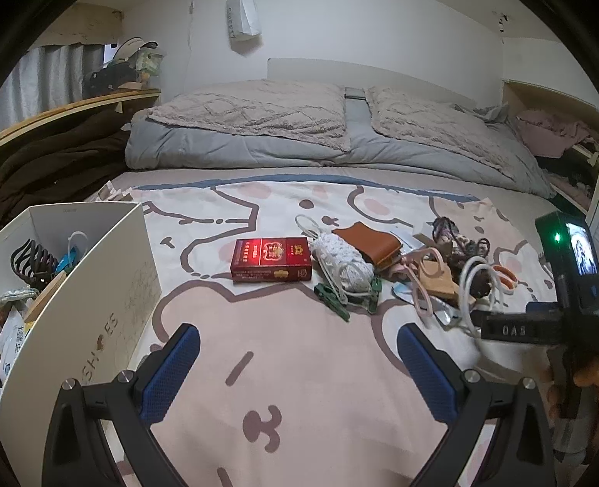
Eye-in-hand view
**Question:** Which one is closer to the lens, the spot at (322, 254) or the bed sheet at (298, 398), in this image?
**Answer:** The bed sheet at (298, 398) is closest.

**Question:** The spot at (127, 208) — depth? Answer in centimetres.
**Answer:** 18.8 cm, roughly.

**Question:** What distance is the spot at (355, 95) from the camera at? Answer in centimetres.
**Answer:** Roughly 87.6 cm.

